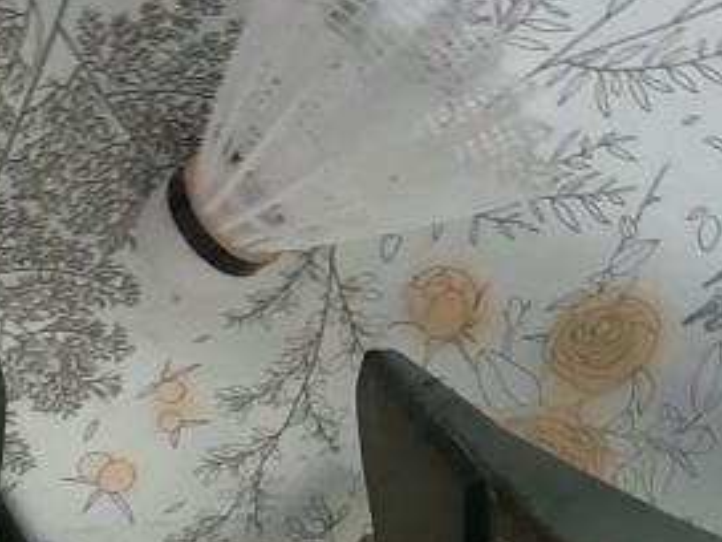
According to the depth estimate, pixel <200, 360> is 24.5 centimeters from the camera.
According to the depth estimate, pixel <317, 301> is 24.1 centimeters from the camera.
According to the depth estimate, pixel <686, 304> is 25.5 centimeters from the camera.
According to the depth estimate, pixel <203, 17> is 20.4 centimeters from the camera.
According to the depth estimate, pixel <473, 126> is 22.3 centimeters from the camera.
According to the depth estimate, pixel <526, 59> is 21.9 centimeters from the camera.
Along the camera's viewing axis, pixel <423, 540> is 11.8 centimeters out.
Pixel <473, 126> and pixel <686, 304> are 7.1 centimeters apart.
